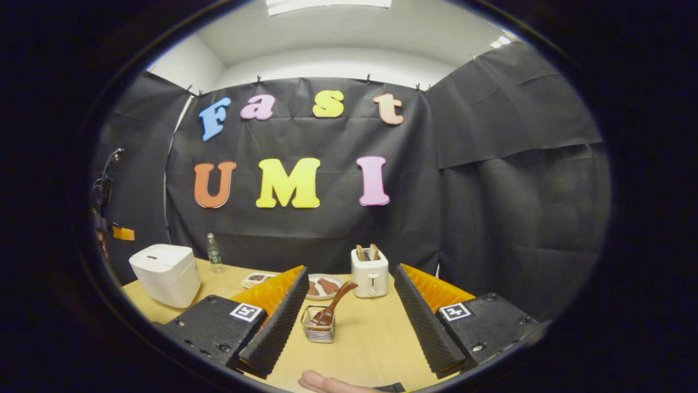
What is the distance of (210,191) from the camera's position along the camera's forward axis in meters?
0.787

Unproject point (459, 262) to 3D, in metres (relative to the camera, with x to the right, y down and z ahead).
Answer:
(0.617, 0.398, 0.788)

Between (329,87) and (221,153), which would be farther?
(329,87)

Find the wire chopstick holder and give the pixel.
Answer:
[318, 330]

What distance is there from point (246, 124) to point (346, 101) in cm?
67.9

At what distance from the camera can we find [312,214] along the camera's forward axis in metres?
0.907

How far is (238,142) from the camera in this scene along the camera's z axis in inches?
33.20

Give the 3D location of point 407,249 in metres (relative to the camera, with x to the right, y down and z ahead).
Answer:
(0.334, 0.329, 0.957)

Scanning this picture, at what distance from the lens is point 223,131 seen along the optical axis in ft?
2.668

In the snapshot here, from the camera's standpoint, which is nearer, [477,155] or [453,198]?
[477,155]

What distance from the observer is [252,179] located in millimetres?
870

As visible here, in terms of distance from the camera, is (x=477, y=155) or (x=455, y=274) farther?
(x=455, y=274)

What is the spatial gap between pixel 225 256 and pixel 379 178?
41.06 inches

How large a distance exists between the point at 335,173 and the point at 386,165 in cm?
29.3

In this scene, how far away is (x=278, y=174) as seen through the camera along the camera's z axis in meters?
0.902

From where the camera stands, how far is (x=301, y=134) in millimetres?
944

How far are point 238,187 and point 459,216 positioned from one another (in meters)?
1.250

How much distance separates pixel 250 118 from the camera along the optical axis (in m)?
0.863
